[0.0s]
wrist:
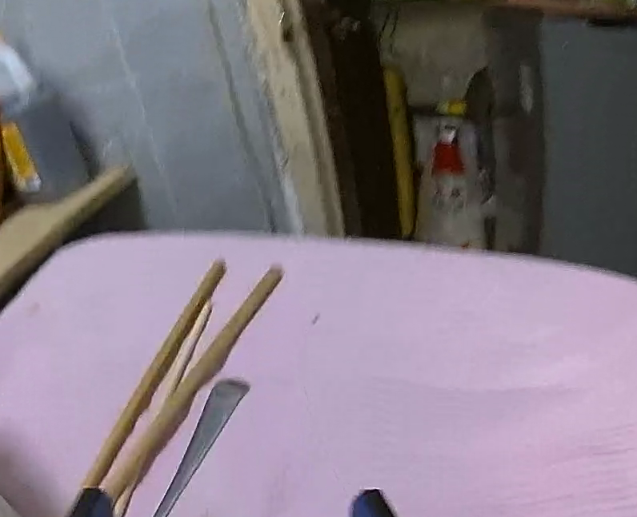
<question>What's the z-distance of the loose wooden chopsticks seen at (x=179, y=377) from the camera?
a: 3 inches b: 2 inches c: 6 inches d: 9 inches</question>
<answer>d</answer>
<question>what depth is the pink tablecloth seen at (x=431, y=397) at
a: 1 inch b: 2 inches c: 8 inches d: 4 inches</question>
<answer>c</answer>
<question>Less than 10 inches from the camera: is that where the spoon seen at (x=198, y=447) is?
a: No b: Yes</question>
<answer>b</answer>
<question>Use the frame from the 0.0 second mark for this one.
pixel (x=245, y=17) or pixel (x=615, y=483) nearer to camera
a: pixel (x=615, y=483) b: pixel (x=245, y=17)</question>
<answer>a</answer>
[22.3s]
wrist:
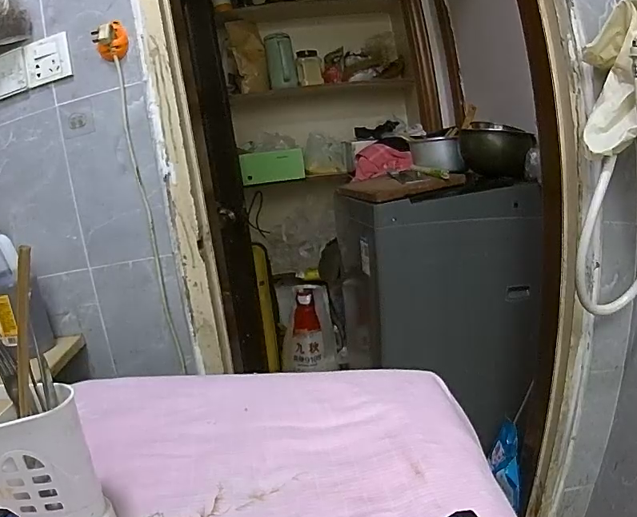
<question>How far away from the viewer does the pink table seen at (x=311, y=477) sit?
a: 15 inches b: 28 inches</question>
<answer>a</answer>
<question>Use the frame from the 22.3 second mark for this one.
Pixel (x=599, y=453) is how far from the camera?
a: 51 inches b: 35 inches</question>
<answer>b</answer>
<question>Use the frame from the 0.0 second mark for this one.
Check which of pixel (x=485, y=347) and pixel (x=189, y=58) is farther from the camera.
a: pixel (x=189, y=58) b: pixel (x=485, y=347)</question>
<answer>a</answer>
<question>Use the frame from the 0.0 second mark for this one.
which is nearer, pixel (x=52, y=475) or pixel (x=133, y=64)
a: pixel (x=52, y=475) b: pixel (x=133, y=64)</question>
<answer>a</answer>
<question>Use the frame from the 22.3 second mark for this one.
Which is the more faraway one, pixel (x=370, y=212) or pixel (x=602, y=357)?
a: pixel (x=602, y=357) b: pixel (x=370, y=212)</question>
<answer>b</answer>
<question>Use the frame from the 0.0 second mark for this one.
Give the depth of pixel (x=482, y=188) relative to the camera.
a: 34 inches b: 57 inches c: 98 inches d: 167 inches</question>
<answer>b</answer>
